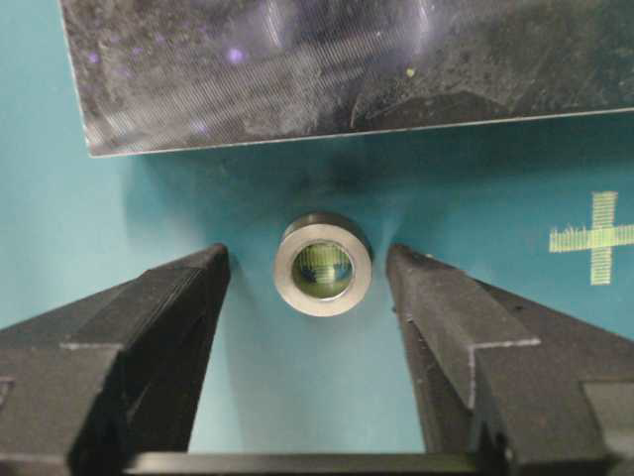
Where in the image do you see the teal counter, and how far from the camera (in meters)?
[298,398], 0.183 meters

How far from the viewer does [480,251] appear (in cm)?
16.7

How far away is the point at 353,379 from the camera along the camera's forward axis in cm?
18.1

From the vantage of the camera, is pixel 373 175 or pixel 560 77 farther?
pixel 373 175

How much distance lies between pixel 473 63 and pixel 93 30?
0.08 m

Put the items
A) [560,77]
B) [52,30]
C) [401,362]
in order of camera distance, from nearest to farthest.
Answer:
[560,77], [52,30], [401,362]

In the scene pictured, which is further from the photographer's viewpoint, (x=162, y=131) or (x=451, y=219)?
(x=451, y=219)

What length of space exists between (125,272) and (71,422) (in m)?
0.10

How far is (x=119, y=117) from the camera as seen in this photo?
134 millimetres

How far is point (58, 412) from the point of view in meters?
0.07

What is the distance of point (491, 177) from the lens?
0.527ft

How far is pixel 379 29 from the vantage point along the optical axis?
12.6 centimetres

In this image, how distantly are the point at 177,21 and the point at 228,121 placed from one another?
22 millimetres

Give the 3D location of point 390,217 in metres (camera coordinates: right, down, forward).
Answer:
(0.020, -0.008, 0.165)

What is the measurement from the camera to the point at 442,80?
0.13m

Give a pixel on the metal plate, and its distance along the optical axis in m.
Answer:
[347,69], 0.129 m

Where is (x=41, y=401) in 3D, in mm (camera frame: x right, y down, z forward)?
(-32, 18, 77)

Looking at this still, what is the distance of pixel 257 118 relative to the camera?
133 millimetres

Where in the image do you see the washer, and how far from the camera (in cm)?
[324,264], 16.7 cm

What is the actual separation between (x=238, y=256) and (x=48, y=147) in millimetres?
55
